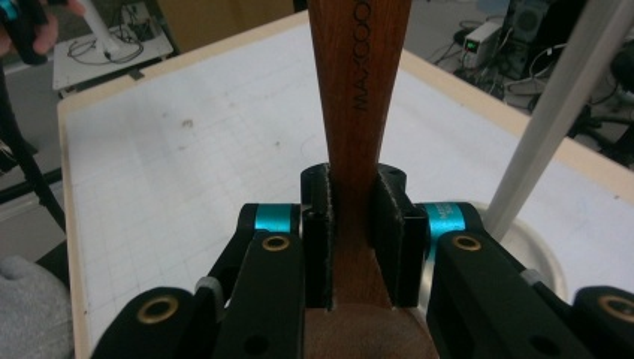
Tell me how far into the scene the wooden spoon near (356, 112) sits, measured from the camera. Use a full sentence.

The image puts the wooden spoon near (356, 112) at a depth of 78 millimeters.

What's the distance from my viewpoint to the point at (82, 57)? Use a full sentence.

Along the camera's viewing axis, the point at (82, 57) is 1974 millimeters out.

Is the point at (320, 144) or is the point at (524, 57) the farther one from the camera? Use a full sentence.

Between the point at (524, 57) and the point at (320, 144), the one that lies farther from the camera is the point at (524, 57).

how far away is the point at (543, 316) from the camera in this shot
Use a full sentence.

Relative to the camera, the point at (543, 316) sits at a depth of 48 millimeters.

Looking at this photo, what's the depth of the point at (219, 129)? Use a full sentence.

From the lens, the point at (219, 129) is about 474 millimeters away.

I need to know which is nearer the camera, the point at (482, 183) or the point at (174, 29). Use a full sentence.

Looking at the point at (482, 183) and the point at (174, 29), the camera sits closer to the point at (482, 183).

